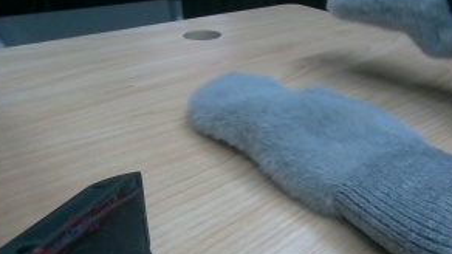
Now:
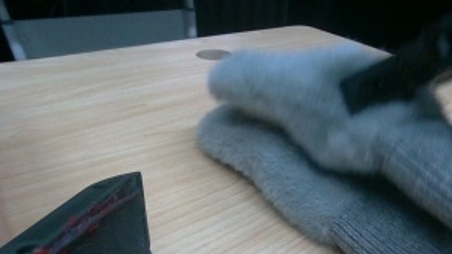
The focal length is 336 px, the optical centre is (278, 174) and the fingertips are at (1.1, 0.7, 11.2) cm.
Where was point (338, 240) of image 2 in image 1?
[343, 210]
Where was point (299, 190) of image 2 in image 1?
[299, 160]
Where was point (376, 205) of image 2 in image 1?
[383, 169]
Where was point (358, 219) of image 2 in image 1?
[364, 185]
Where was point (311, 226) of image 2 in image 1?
[314, 198]
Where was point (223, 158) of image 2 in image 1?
[216, 134]
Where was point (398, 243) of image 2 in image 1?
[409, 206]
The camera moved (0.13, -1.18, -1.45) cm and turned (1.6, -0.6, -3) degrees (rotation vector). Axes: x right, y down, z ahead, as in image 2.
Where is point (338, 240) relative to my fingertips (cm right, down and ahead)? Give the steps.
Same point in image 1: (343, 210)
Lens distortion: small
Without the rotation = (343, 210) rotated by (-1.6, 0.6, 3) degrees = (345, 223)
Parallax in y = 223 - 240 = -17 px
Pixels from centre = 223 - 174 = 49 px
Depth = (focal length * move down - pixels from centre * move ahead) / parallax = (336 * (-1.18) - 49 * (-1.45)) / (-17) = (-396.48 - (-71.05)) / (-17) = -325.43 / (-17) = 19.1 cm
Right of the camera = (x - centre x) * depth / focal length = (338 - 278) * 19.1 / 336 = 3.4 cm
Down from the camera = (y - centre y) * depth / focal length = (240 - 174) * 19.1 / 336 = 3.8 cm
From the fingertips = (right, down, depth) - fingertips = (3.4, 3.8, 19.1) - (1.1, 0.7, 11.2) = (2.3, 3.1, 7.9) cm
Between the fingers? no
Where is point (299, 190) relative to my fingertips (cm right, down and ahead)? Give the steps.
Same point in image 1: (299, 160)
Lens distortion: small
Without the rotation = (299, 160) rotated by (-1.6, 0.6, 3) degrees = (303, 171)
Parallax in y = 171 - 190 = -19 px
Pixels from centre = 171 - 174 = -3 px
Depth = (focal length * move down - pixels from centre * move ahead) / parallax = (336 * (-1.18) - (-3) * (-1.45)) / (-19) = (-396.48 - 4.35) / (-19) = -400.83 / (-19) = 21.1 cm
Right of the camera = (x - centre x) * depth / focal length = (299 - 278) * 21.1 / 336 = 1.3 cm
Down from the camera = (y - centre y) * depth / focal length = (190 - 174) * 21.1 / 336 = 1.0 cm
From the fingertips = (right, down, depth) - fingertips = (1.3, 1.0, 21.1) - (1.1, 0.7, 11.2) = (0.2, 0.3, 9.9) cm
Between the fingers? no
